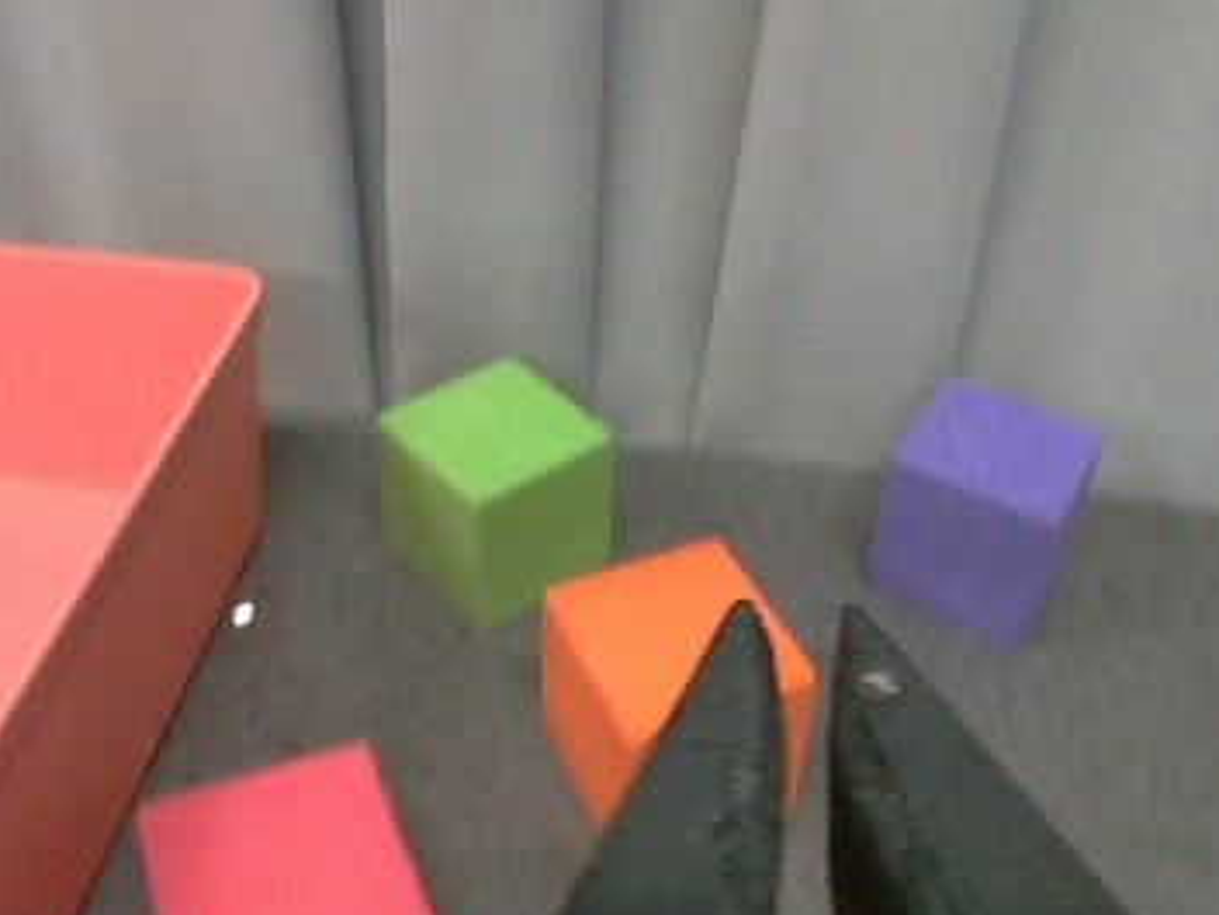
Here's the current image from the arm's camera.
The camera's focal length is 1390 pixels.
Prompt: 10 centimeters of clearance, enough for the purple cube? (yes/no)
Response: Yes.

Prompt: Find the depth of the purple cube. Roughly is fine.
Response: ~47 centimeters.

